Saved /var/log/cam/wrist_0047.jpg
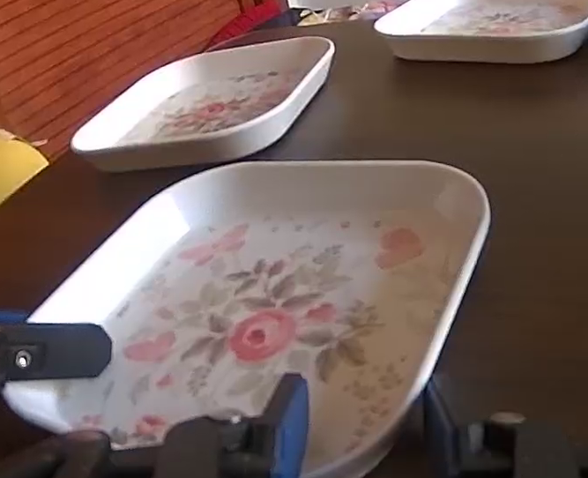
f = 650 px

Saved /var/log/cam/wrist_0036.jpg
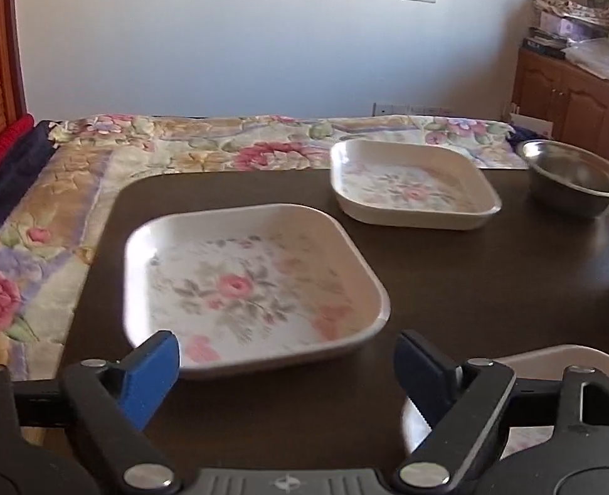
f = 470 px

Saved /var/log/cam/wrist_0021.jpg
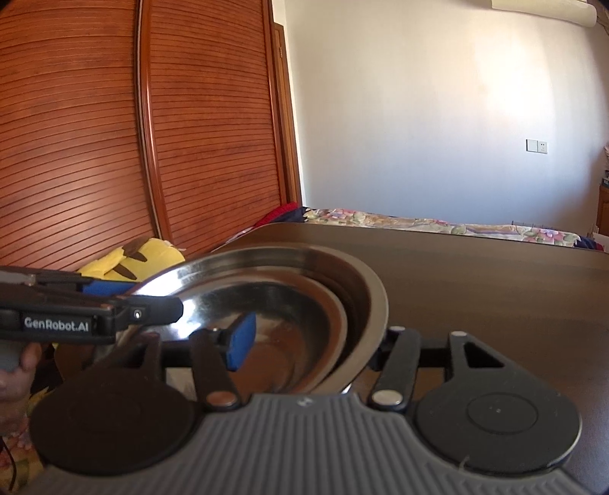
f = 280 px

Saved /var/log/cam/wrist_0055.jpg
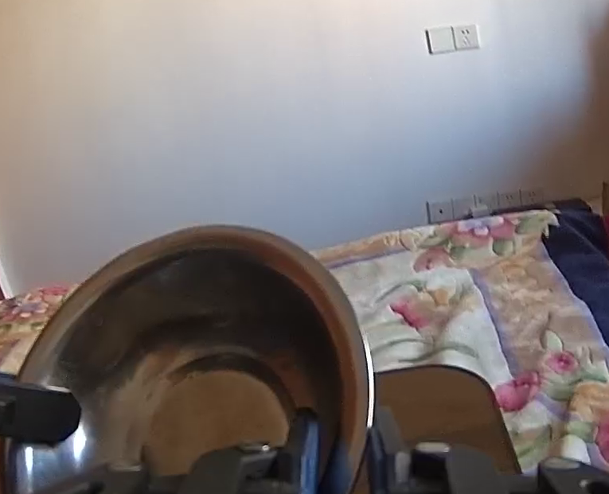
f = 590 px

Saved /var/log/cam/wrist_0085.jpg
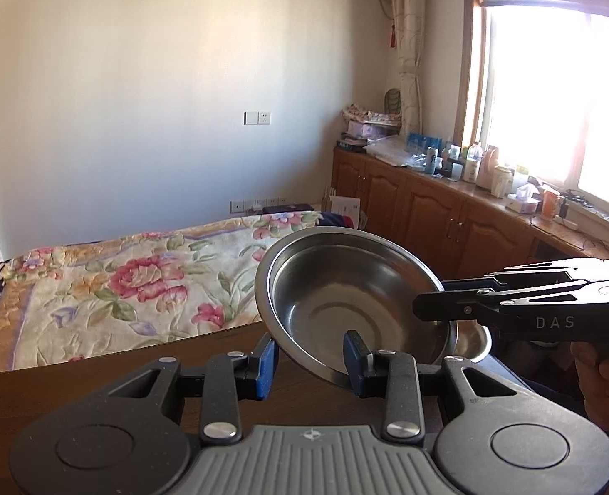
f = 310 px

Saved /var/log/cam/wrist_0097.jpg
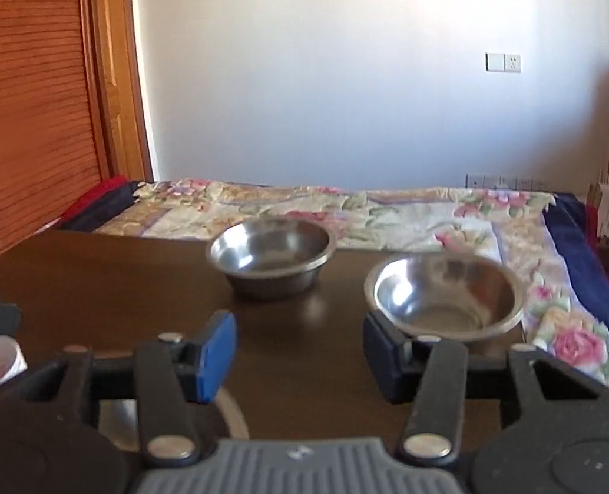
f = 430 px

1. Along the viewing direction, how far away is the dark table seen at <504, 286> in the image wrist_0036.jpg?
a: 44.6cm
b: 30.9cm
b: 30.9cm
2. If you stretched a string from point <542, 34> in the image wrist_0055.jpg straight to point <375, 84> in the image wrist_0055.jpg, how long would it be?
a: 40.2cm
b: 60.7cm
b: 60.7cm
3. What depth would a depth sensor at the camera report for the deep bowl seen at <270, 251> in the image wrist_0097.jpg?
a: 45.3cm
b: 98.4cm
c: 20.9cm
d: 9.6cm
a: 45.3cm
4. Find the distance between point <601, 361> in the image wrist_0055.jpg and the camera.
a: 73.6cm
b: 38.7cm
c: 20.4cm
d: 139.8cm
a: 73.6cm
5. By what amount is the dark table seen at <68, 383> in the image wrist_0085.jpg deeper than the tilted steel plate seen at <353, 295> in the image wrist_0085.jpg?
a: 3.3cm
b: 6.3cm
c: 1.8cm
a: 3.3cm
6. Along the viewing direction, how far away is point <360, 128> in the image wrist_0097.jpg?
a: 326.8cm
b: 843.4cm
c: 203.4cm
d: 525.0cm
c: 203.4cm
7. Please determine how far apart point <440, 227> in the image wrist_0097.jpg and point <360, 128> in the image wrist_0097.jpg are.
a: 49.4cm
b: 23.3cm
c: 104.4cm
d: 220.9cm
c: 104.4cm
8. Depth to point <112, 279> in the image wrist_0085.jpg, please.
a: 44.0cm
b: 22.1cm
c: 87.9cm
c: 87.9cm
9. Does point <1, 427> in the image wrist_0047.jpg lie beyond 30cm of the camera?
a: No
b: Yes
a: No
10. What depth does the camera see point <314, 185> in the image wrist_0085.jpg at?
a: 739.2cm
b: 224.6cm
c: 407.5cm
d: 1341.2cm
b: 224.6cm
